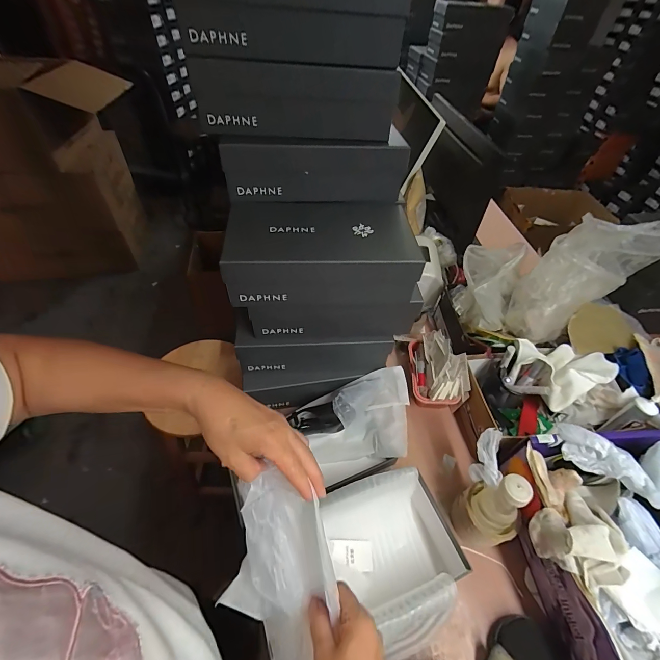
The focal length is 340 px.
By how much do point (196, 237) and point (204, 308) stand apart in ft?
1.481

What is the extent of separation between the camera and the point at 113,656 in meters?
0.238

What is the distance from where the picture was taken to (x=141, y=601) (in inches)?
11.93

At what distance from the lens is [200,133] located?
169.1 cm

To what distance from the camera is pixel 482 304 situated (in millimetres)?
728

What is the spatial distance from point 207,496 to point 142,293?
4.166 ft

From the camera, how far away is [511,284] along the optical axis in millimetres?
813

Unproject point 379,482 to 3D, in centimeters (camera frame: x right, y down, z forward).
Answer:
(8.3, 25.1, 56.1)

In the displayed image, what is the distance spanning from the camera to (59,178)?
136.7cm

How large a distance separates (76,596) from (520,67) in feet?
7.983

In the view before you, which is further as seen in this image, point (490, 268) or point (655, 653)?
point (490, 268)

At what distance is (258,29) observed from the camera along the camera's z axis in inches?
19.47

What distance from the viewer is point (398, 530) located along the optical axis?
593 mm

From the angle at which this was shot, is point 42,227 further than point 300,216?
Yes

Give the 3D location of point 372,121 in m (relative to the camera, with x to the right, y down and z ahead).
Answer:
(0.077, -0.369, 0.581)

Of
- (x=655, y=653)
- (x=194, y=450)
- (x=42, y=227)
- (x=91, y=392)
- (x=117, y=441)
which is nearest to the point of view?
(x=91, y=392)

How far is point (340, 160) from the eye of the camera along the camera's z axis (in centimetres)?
52.5

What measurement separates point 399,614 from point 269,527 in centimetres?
23.7

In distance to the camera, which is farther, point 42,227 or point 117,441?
point 42,227

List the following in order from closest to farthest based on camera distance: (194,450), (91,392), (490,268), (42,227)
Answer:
1. (91,392)
2. (490,268)
3. (194,450)
4. (42,227)

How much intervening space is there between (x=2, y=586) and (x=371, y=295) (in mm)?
479

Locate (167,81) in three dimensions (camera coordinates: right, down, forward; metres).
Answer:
(-0.898, -1.379, 1.829)

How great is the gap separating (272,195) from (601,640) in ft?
2.511
